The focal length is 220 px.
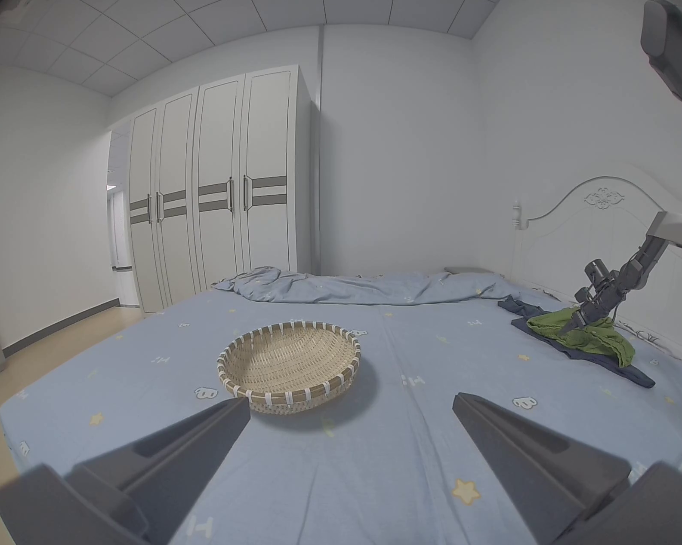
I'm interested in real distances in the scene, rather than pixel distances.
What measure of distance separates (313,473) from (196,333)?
0.587 metres

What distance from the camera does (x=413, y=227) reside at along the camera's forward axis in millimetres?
1875

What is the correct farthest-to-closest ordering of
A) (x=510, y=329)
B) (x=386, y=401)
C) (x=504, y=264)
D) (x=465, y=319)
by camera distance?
1. (x=504, y=264)
2. (x=465, y=319)
3. (x=510, y=329)
4. (x=386, y=401)

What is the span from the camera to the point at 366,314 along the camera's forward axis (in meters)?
0.791

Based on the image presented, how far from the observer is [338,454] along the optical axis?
9.56 inches

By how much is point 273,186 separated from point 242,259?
1.754 feet

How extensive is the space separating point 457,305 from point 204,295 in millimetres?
1237

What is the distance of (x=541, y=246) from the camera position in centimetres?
104.7

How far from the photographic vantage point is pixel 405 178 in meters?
1.814

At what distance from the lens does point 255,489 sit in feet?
0.602

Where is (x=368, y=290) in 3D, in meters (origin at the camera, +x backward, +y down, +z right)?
(-0.972, 0.077, 0.119)

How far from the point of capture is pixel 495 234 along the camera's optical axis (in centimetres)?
161.5

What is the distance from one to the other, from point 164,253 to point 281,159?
1157 millimetres

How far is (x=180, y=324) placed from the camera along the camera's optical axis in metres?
0.682

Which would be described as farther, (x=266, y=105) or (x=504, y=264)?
(x=504, y=264)

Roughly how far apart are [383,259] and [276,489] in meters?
1.842

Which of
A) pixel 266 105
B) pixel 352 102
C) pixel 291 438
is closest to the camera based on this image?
pixel 291 438

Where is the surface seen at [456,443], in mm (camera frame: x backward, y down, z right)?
(-241, 246, 167)

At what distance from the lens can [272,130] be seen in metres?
1.322

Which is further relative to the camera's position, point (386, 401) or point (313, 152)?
point (313, 152)

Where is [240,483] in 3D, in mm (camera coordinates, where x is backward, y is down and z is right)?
(-188, 255, -128)

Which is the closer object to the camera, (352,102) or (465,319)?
(465,319)

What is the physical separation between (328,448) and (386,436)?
87mm
